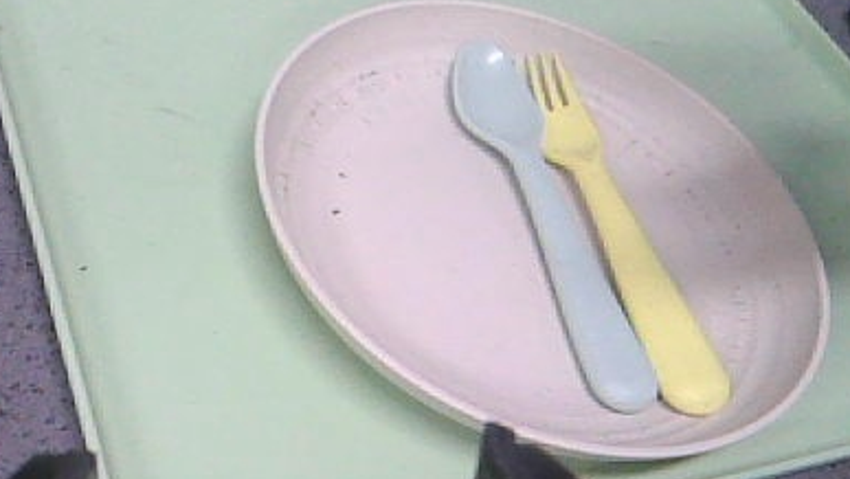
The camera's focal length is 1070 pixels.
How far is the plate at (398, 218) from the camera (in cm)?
34.2
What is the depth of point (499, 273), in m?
0.37
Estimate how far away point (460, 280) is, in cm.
36.0
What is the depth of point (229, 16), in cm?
42.3
